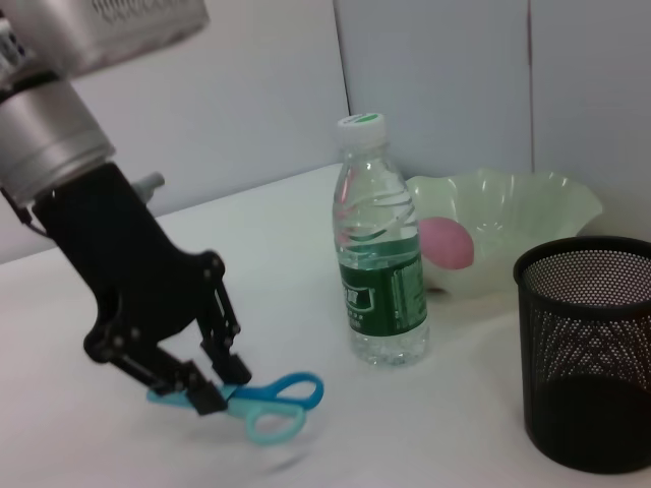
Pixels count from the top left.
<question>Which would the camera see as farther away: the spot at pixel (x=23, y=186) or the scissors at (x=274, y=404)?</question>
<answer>scissors at (x=274, y=404)</answer>
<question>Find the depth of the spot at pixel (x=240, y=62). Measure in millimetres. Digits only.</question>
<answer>850</answer>
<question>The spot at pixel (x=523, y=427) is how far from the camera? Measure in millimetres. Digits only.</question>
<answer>372</answer>
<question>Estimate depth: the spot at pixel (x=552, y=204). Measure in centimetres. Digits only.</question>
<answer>58.7</answer>
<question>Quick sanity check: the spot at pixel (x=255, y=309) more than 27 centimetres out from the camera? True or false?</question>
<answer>true</answer>
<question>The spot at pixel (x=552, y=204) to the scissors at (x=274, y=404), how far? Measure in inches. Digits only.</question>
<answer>13.8</answer>
